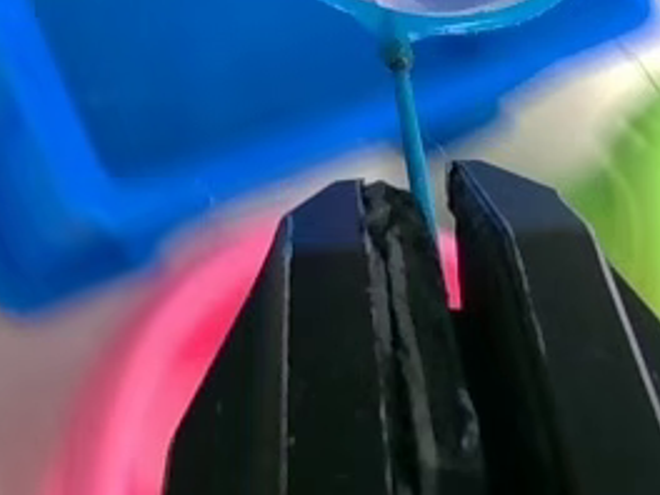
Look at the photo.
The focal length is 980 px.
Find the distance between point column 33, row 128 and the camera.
Roughly 19.6 centimeters.
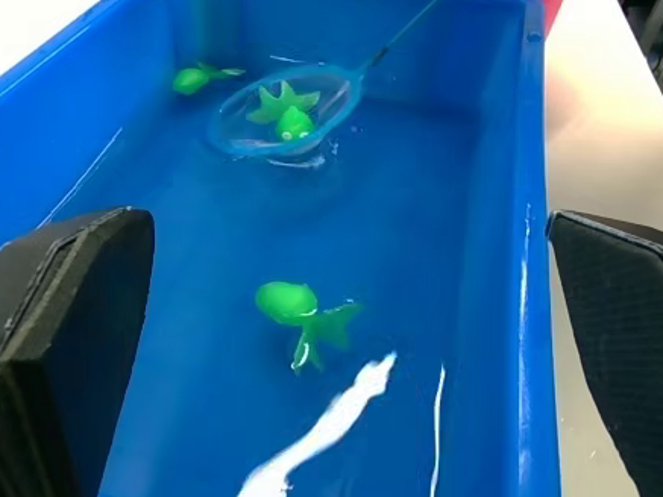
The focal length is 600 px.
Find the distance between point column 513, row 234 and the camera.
Roughly 15.0 centimeters.
